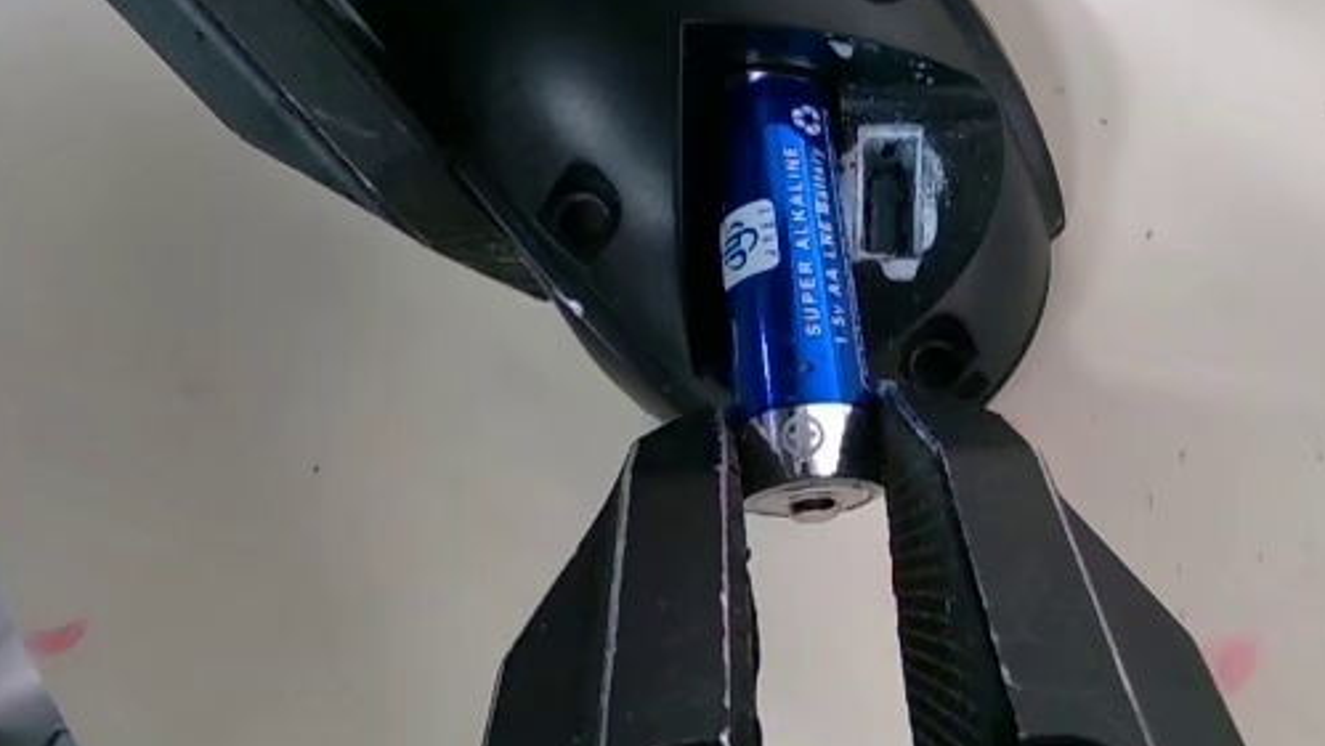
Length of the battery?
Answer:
about 4.6 centimetres
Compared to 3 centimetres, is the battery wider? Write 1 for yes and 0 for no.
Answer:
0
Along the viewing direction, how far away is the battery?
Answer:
about 10.1 centimetres
